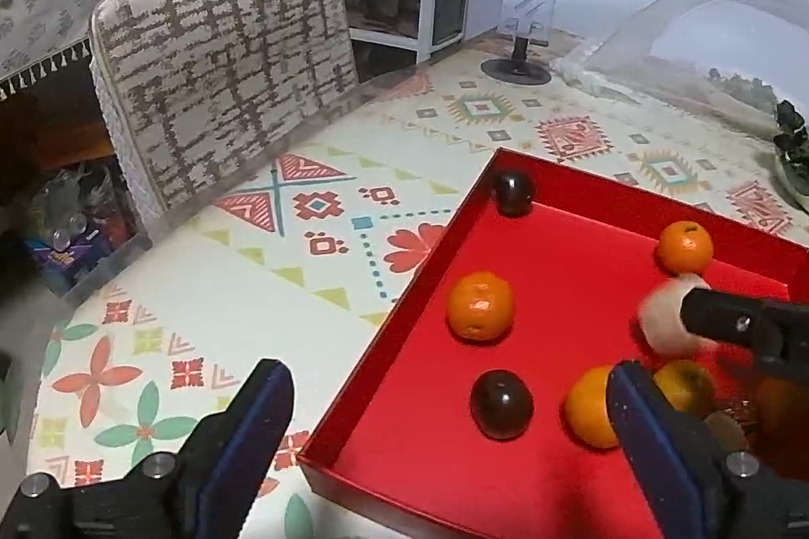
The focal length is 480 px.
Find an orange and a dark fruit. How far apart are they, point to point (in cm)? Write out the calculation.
Orange: pixel (478, 304), depth: about 21.4 cm
Dark fruit: pixel (500, 402), depth: about 17.8 cm
Difference in the image plane: about 3.5 cm
Depth difference = 21.4 - 17.8 = 3.6 cm
Total distance = sqrt(difference in the image plane^2 + depth difference^2) = sqrt(3.5^2 + 3.6^2) = 5.0 cm
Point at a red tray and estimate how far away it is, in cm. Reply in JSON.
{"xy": [556, 511], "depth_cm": 16.3}
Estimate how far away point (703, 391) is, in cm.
18.0
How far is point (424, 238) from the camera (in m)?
0.288
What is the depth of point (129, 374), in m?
0.188
